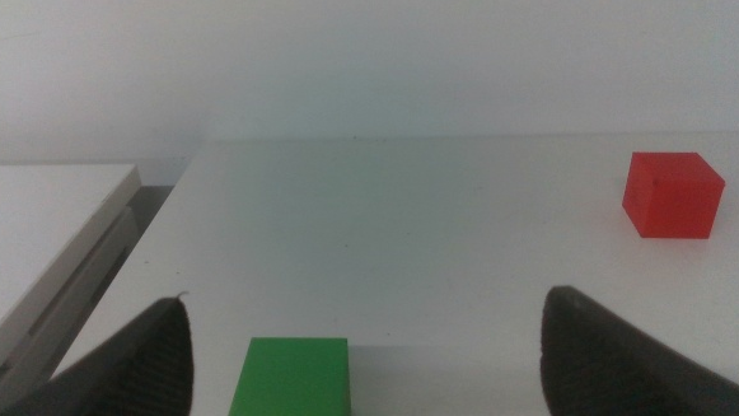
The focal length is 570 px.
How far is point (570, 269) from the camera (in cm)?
42.3
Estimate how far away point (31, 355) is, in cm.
40.4
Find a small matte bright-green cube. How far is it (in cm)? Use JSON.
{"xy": [294, 375], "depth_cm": 27.5}
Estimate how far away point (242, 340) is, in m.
0.37
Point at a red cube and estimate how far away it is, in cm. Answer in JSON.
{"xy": [673, 188], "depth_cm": 43.3}
